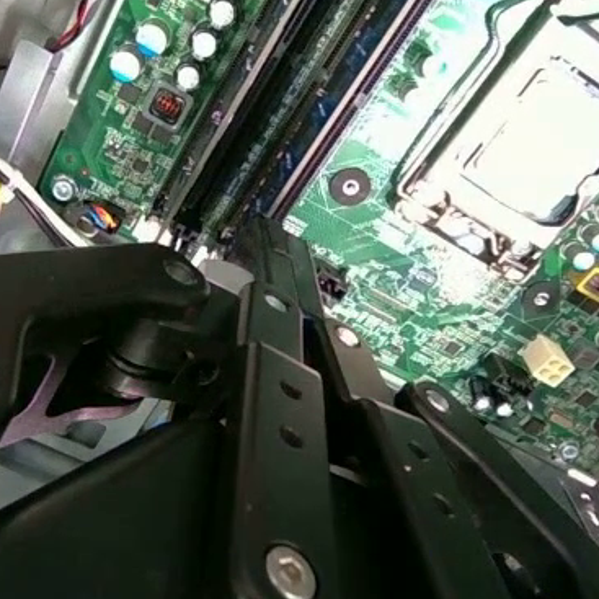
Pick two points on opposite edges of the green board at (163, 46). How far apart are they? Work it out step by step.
True span ≈ 3.2 cm
Endpoints: (114, 20), (224, 78)
Apparent span = √((224 - 114)² + (78 - 20)²) = 124 px
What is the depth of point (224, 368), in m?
0.104
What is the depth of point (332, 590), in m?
0.063
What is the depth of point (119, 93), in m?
0.179
